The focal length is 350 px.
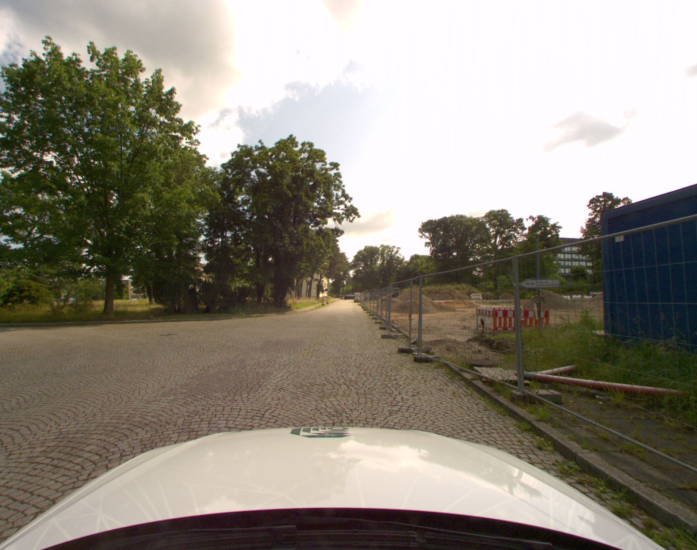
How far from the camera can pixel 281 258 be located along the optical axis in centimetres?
3412

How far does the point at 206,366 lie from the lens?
7.30 metres

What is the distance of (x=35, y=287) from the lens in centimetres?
3085

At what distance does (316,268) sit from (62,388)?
101ft

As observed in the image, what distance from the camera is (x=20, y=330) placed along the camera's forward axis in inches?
677

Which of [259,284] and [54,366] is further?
[259,284]

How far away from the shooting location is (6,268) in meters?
32.9

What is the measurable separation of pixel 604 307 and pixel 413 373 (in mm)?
3847

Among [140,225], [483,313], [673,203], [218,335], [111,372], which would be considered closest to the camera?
[673,203]

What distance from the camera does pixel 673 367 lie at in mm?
4852

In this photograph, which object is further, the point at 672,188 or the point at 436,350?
the point at 436,350

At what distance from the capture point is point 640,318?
7.20 metres

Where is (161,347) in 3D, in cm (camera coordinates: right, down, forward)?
(-592, 224, 1052)

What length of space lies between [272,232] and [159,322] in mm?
13977

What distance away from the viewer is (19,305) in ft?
96.8

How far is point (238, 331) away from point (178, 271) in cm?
1953

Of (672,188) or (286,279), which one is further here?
(286,279)

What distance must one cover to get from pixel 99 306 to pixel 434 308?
32.7 metres

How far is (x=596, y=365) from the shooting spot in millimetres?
5447

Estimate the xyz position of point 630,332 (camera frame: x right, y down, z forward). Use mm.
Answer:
(5415, 1133, 7441)

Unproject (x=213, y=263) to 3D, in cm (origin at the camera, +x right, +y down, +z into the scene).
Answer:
(-1260, -104, 3166)

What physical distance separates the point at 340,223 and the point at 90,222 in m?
23.2

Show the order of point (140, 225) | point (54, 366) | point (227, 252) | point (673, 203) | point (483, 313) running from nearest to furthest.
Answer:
point (673, 203)
point (54, 366)
point (483, 313)
point (140, 225)
point (227, 252)
